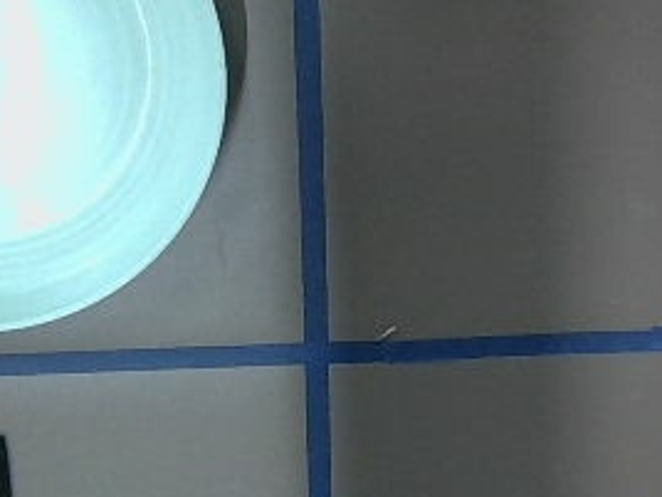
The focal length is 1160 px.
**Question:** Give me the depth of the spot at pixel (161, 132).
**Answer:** about 430 millimeters

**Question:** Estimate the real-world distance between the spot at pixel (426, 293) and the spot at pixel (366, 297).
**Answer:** about 24 millimeters

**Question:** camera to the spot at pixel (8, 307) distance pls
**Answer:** about 448 millimeters

